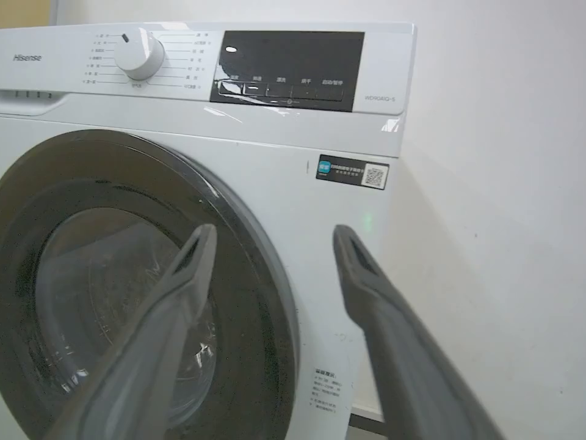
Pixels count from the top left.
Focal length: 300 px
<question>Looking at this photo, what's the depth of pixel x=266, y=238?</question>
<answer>about 31.8 cm</answer>
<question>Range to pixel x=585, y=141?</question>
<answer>about 69.5 cm</answer>
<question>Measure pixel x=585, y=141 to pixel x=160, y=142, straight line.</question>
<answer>about 89.7 cm</answer>
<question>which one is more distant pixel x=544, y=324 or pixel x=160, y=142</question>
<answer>pixel x=544, y=324</answer>
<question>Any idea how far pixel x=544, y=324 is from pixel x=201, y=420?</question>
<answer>about 83.1 cm</answer>
